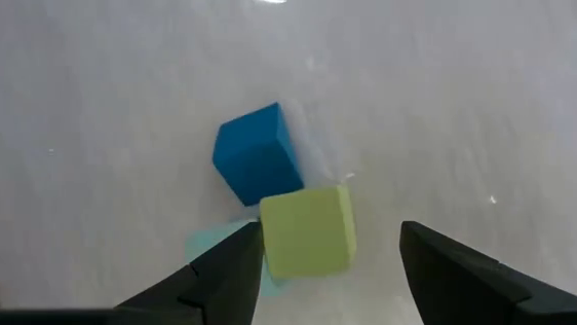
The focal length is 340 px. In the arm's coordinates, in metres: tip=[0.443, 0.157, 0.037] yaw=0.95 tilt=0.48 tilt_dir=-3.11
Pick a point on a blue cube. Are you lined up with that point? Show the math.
Blue cube: at (254, 153)
Where the gripper would land: (343, 240)
Error right in the image ≈ -0.039 m
Error up in the image ≈ 0.032 m
Image right, in the arm's axes = (cos(yaw), sin(yaw)) = (cos(0.95), sin(0.95)) = (0.582, 0.813)
Image up, in the arm's axes = (-sin(yaw), cos(yaw)) = (-0.813, 0.582)
Move = error right × image right + error up × image up = -0.039 × (0.582, 0.813) + 0.032 × (-0.813, 0.582) = (-0.049, -0.013) m
Target = tip + move = (0.443, 0.157) + (-0.049, -0.013) = (0.394, 0.144) m
Length of the move = √((-0.049)² + (-0.013)²) = 0.051 m
Lined up (within 0.02 m)? 0.051 ≥ 0.02, so no
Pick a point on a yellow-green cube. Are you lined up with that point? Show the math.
Yellow-green cube: at (307, 231)
Where the gripper would land: (343, 240)
Error right in the image ≈ -0.012 m
Error up in the image ≈ 0.003 m
Image right, in the arm's axes = (cos(yaw), sin(yaw)) = (cos(0.95), sin(0.95)) = (0.582, 0.813)
Image up, in the arm's axes = (-sin(yaw), cos(yaw)) = (-0.813, 0.582)
Move = error right × image right + error up × image up = -0.012 × (0.582, 0.813) + 0.003 × (-0.813, 0.582) = (-0.009, -0.008) m
Target = tip + move = (0.443, 0.157) + (-0.009, -0.008) = (0.434, 0.149) m
Length of the move = √((-0.009)² + (-0.008)²) = 0.012 m
Lined up (within 0.02 m)? 0.012 < 0.02, so yes
